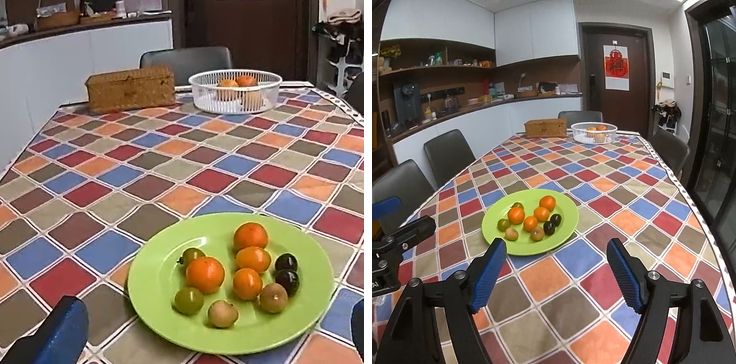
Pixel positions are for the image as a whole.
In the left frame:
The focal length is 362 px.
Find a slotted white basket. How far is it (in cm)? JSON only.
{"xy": [236, 90], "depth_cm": 85.9}
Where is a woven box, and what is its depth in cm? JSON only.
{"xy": [129, 90], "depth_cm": 96.7}
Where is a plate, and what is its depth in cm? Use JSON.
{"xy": [159, 320], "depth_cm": 32.7}
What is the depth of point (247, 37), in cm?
233.9
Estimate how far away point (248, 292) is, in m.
0.353
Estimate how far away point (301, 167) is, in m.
0.639
